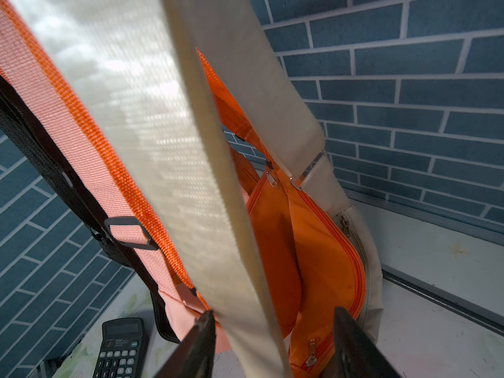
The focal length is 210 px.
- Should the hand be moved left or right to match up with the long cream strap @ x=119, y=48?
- left
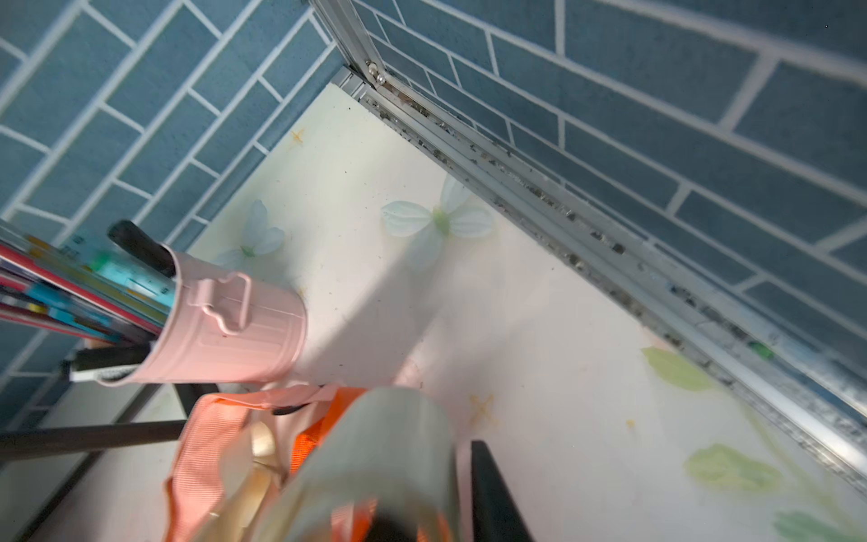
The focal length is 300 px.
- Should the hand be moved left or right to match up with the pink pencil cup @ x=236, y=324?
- left
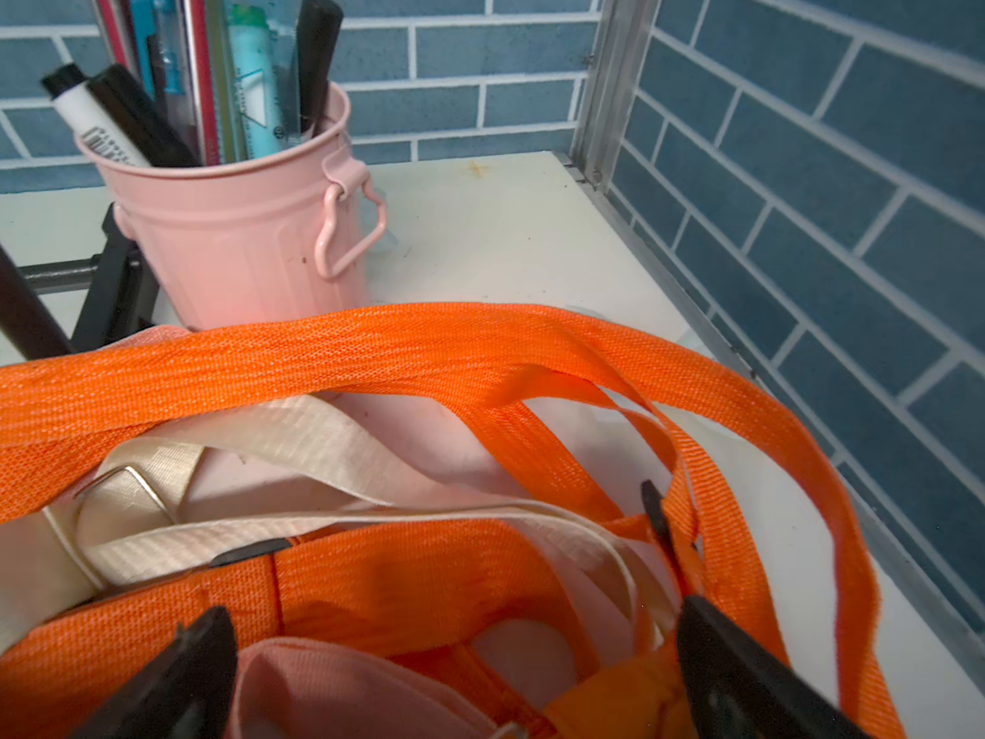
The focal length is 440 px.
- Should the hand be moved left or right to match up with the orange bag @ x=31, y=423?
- left
